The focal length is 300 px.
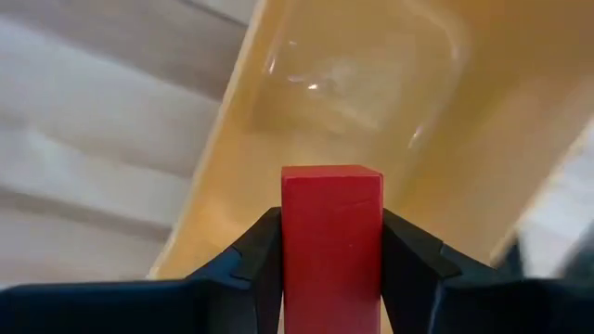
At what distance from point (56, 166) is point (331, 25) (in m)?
0.174

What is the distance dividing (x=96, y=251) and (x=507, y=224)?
236 millimetres

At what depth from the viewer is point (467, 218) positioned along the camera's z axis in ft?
0.499

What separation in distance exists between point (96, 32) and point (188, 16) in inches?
1.79

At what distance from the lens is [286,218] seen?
0.084m

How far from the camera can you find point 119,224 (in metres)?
0.189

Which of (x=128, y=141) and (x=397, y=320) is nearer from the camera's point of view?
(x=397, y=320)

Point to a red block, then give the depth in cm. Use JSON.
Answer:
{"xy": [331, 237], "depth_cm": 8.5}

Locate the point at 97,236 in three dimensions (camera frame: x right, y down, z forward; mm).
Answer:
(-129, 43, 189)

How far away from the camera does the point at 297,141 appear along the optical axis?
0.609 ft

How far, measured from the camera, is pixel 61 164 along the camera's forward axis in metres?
0.169

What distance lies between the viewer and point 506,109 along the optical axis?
15.3cm

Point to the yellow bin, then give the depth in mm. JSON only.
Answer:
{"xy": [371, 83], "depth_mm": 181}

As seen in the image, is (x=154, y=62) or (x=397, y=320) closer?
(x=397, y=320)

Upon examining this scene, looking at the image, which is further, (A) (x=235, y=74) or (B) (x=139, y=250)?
(B) (x=139, y=250)

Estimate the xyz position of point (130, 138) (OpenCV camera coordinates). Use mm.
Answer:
(-98, -16, 171)

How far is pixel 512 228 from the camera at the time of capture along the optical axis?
0.448ft

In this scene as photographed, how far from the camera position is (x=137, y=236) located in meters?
0.194
